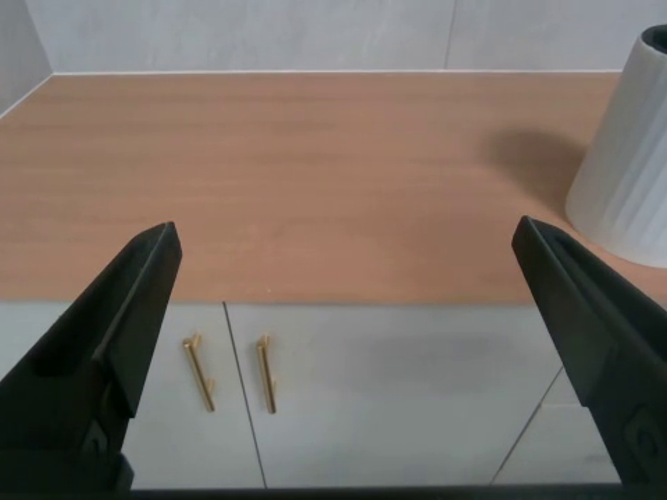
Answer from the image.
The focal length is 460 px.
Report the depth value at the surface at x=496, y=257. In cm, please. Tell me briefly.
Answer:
The camera depth at the surface at x=496, y=257 is 48.1 cm.
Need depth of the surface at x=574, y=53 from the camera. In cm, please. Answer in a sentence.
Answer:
From the lens, the surface at x=574, y=53 is about 89.0 cm away.
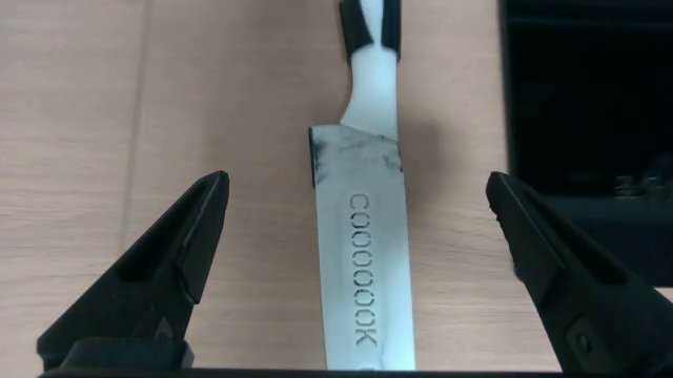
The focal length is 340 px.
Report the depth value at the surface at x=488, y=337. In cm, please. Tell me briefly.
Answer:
The camera depth at the surface at x=488, y=337 is 16.9 cm.
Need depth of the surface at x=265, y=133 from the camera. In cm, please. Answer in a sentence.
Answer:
From the lens, the surface at x=265, y=133 is about 18.6 cm away.
